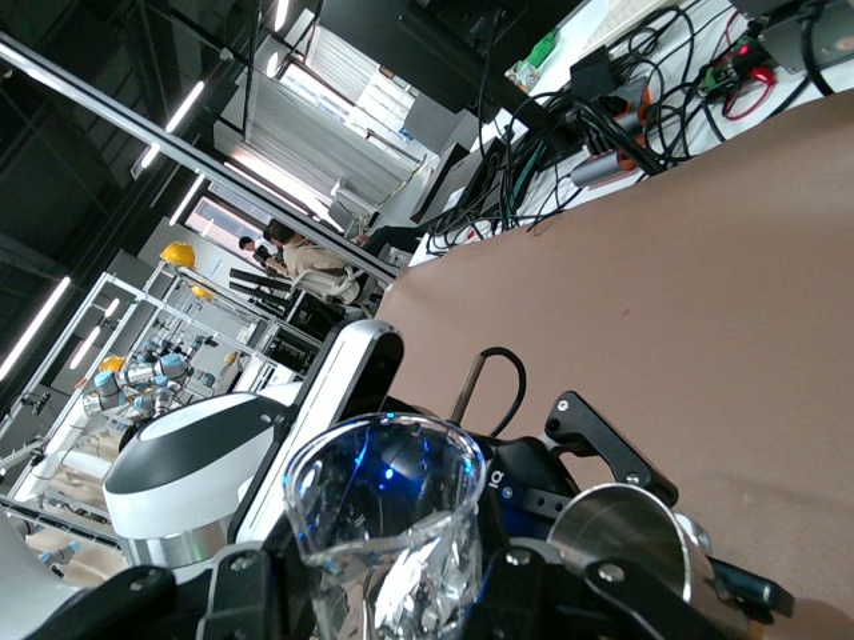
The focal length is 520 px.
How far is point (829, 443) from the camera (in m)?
0.281
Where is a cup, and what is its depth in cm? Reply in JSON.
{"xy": [383, 490], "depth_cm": 15.0}
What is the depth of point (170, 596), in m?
0.104
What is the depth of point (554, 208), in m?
0.775
